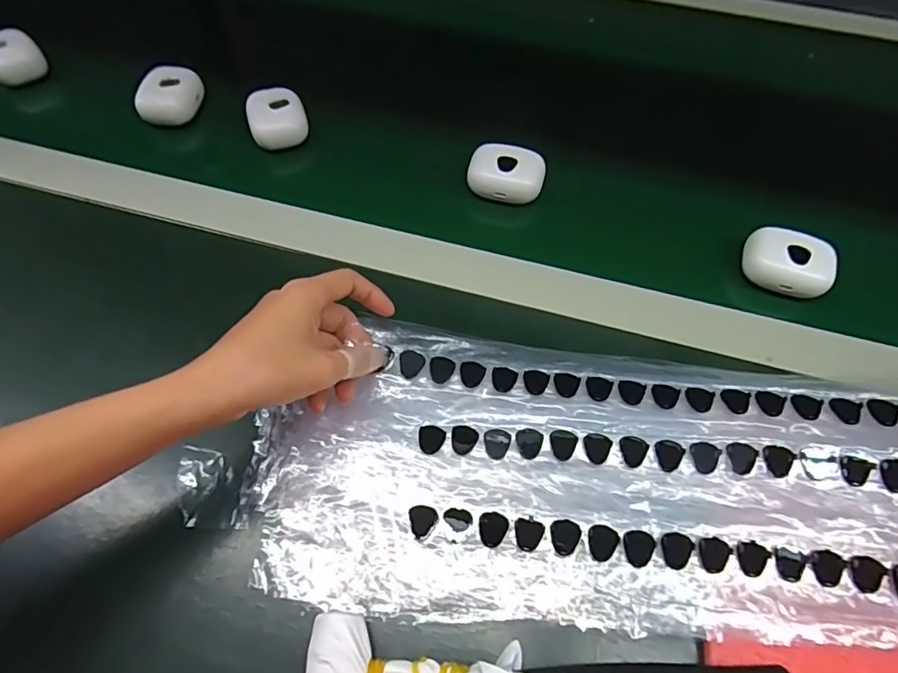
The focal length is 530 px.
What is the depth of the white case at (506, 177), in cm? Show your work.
Endpoints: (466, 174), (545, 174)
True size ≈ 6.2 cm
Size in pixels = 545 − 466 = 79 px
Distance from the camera = focal length × true size / size in pixels = 530 × 6.2 / 79 = 41.6 cm
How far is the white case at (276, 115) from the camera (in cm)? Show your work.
Endpoints: (276, 87), (276, 150)
True size ≈ 5.4 cm
Size in pixels = 150 − 87 = 63 px
Distance from the camera = focal length × true size / size in pixels = 530 × 5.4 / 63 = 45.4 cm
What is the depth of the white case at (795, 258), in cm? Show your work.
Endpoints: (741, 262), (837, 262)
True size ≈ 6.8 cm
Size in pixels = 837 − 741 = 96 px
Distance from the camera = focal length × true size / size in pixels = 530 × 6.8 / 96 = 37.5 cm
